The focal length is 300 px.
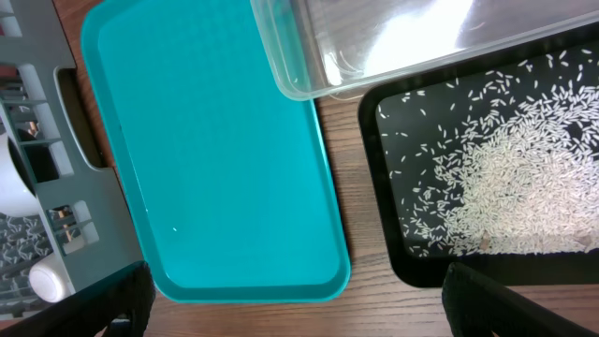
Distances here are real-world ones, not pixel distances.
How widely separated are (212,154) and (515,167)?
316mm

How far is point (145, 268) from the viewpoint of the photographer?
0.092 meters

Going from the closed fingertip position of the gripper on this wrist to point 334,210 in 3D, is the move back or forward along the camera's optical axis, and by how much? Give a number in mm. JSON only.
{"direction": "forward", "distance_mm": 229}

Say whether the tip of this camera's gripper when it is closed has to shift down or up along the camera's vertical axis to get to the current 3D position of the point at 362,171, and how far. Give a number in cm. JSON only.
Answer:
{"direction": "up", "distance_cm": 3.0}

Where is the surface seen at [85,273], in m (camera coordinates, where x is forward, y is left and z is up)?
(0.385, 0.271, -0.137)

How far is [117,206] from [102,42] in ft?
0.755

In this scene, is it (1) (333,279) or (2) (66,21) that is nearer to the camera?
(1) (333,279)

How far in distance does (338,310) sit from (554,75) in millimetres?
310

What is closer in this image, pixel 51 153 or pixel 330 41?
pixel 330 41

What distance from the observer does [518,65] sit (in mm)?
247

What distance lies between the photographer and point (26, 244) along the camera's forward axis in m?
0.521

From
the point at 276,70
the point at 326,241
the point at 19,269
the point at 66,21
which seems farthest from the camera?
the point at 19,269

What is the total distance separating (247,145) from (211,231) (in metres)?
0.131

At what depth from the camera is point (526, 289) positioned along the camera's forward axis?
0.896ft

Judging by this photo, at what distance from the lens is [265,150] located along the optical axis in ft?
1.146

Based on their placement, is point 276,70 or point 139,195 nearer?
point 276,70

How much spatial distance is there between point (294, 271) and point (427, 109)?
23.3 cm

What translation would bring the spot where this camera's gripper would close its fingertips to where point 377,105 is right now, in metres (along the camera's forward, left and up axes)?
(0.198, -0.078, 0.095)

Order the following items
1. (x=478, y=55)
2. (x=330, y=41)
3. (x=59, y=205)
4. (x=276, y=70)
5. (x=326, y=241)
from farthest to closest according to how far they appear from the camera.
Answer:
(x=59, y=205)
(x=326, y=241)
(x=330, y=41)
(x=478, y=55)
(x=276, y=70)

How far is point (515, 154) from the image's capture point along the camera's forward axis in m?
0.259

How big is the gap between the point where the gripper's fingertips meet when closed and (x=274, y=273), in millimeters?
300

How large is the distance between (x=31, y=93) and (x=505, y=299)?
524 millimetres

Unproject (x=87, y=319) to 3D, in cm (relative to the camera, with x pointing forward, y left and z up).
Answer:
(6.7, 4.6, -3.4)

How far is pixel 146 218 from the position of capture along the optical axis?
17.23 inches

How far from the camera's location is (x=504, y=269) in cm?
27.1

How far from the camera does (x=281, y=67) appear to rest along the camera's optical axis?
219 millimetres

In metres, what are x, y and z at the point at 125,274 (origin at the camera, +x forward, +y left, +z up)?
(0.082, 0.046, -0.029)
